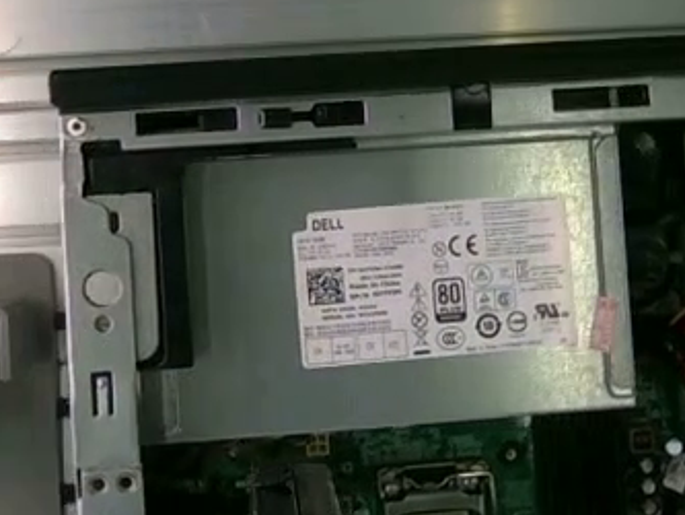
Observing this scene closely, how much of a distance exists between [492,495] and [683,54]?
22.5cm

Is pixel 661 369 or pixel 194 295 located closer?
pixel 194 295

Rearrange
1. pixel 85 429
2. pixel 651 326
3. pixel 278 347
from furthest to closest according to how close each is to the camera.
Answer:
pixel 651 326 → pixel 278 347 → pixel 85 429

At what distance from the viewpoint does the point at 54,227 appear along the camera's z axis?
1.197 feet

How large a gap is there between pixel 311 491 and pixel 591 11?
12.61 inches

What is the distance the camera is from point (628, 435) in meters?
0.390

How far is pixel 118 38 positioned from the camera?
0.363 meters

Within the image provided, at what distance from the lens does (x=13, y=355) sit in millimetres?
327

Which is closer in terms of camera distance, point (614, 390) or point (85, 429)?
point (85, 429)

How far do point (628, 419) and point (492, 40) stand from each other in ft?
0.605

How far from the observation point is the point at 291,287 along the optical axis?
0.735ft

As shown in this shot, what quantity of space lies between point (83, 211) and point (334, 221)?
68mm

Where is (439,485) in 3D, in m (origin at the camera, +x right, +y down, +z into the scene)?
(0.041, 0.100, 0.378)

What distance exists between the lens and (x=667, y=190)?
0.248 meters

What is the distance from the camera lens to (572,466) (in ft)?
1.272

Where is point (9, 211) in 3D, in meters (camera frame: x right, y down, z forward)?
(-0.154, -0.021, 0.361)

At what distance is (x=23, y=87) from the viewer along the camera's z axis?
1.174ft

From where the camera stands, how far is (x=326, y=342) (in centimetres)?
22.7

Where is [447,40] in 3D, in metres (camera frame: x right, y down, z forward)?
(0.050, -0.104, 0.388)

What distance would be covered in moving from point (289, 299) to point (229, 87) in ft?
0.196

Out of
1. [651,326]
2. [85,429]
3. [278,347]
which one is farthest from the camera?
[651,326]

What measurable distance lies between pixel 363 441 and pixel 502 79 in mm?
205
